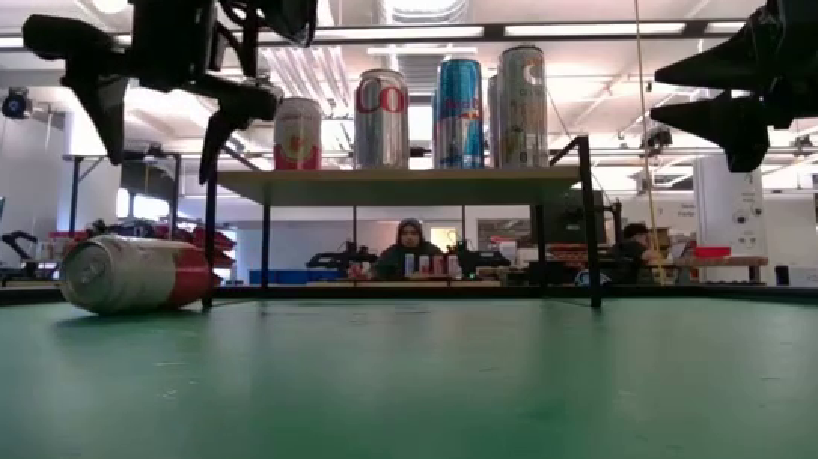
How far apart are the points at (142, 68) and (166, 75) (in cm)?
2.3
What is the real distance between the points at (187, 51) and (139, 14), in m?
0.04
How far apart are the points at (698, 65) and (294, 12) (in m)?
0.33
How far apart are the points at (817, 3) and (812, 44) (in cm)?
2.6
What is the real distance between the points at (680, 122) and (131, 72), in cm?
47.3
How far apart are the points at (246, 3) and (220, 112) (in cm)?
8.7
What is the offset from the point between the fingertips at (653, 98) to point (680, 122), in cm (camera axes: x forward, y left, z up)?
0.7, -2.9, -2.0
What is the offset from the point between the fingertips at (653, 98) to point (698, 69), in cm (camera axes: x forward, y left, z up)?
-4.3, -1.5, 1.3
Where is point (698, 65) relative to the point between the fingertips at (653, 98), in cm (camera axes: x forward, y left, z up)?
-4.1, -1.6, 1.7
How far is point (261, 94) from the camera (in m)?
0.38
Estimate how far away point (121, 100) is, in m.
0.41
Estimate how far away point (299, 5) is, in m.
0.34
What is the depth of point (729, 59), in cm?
40.0
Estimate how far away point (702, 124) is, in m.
0.45
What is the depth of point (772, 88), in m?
0.40
